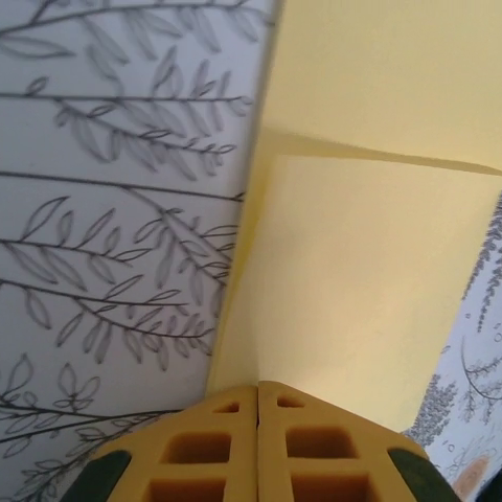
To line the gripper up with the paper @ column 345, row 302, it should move 2 centimeters to the right and 2 centimeters up.
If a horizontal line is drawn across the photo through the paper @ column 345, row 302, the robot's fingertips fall below it.
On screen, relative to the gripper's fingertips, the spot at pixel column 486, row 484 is lower.
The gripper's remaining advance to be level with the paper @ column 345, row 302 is 2 centimeters.
